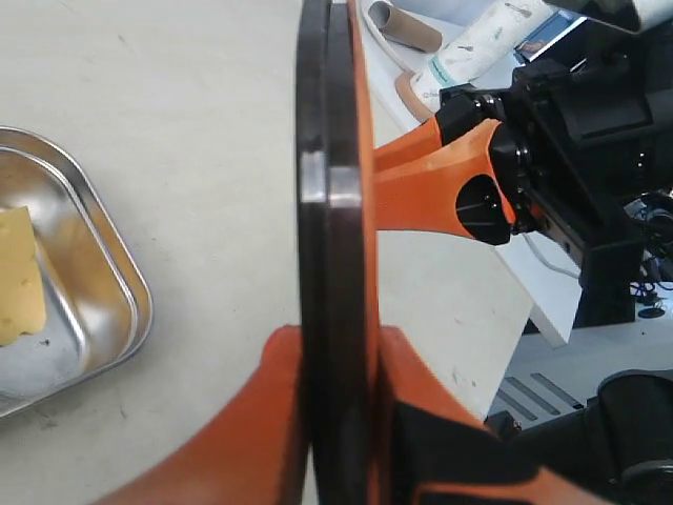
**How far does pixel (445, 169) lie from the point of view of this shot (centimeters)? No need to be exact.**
23 cm or so.

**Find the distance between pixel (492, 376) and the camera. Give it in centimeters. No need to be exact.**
About 63 cm from the camera.

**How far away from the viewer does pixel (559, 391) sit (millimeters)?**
Depth: 1756 mm.

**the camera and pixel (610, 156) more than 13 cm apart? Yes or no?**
yes

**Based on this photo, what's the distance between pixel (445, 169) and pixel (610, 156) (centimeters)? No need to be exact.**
About 7 cm.

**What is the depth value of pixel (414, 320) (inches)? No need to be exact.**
Close to 23 in.

